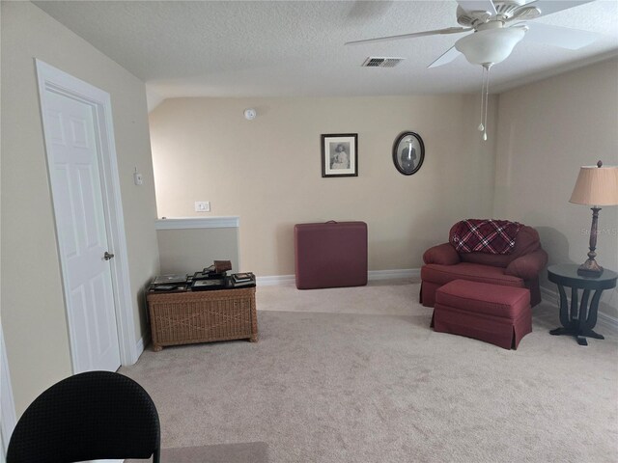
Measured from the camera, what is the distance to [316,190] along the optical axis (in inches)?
191

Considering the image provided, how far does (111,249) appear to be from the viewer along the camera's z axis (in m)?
2.70

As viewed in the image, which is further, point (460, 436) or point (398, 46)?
point (398, 46)

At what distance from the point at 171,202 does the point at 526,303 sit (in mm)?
3909

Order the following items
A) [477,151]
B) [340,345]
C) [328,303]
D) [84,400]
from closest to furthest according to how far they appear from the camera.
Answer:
[84,400] → [340,345] → [328,303] → [477,151]

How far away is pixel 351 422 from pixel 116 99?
271 cm

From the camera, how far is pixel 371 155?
4828mm

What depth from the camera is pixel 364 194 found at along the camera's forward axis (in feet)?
16.1

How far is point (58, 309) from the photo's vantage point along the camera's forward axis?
6.24 ft

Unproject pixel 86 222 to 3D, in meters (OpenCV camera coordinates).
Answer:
(-1.40, -0.06, 2.40)

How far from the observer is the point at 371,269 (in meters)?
5.07

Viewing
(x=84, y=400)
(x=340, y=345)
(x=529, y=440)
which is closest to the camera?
(x=84, y=400)

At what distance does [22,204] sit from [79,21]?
3.55ft

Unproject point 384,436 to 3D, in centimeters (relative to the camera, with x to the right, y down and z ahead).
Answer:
(41, 112, 208)

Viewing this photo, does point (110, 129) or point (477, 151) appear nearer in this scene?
point (110, 129)

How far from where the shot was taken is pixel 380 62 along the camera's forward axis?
3115 mm

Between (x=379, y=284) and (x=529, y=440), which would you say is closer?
(x=529, y=440)

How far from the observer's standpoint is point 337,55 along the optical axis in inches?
112

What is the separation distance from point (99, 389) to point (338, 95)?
4.08m

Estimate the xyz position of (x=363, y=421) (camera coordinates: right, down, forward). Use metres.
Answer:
(0.32, 1.10, 2.21)

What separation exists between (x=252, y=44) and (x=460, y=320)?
106 inches

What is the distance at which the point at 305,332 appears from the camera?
11.3 ft

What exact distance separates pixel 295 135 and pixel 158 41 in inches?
95.3
